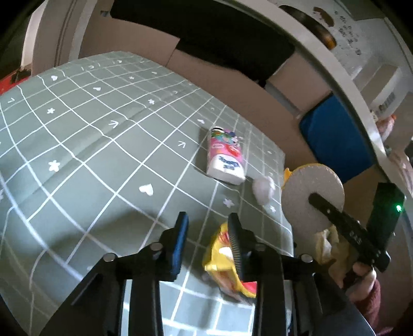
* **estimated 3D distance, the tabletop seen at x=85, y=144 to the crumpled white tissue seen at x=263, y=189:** 259 millimeters
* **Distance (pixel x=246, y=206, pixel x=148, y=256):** 180 millimeters
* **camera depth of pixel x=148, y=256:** 70 millimeters
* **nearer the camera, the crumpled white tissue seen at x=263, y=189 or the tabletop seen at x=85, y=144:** the tabletop
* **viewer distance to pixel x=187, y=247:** 141 millimeters
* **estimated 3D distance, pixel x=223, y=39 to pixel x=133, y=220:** 458 millimeters
